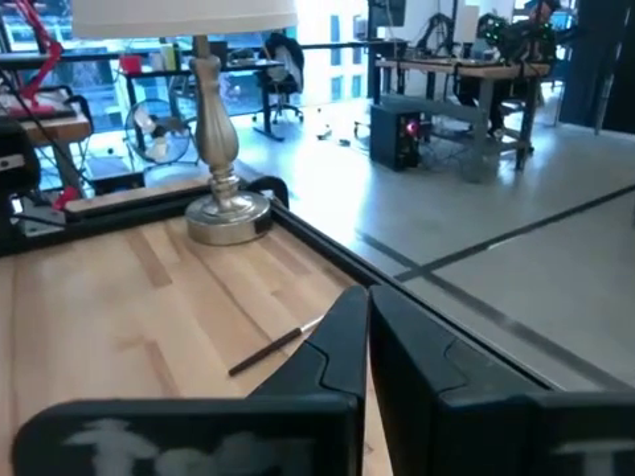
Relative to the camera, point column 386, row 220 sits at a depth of 2.7 m.
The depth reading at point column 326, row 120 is 4.9 m.
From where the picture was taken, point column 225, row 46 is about 4.0 m away.
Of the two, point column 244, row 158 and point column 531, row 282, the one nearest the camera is point column 531, row 282.
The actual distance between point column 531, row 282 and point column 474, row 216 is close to 0.8 m.
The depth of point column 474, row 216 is 2.7 m.
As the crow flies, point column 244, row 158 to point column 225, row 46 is 1.0 m.
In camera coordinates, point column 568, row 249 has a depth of 2.3 m.
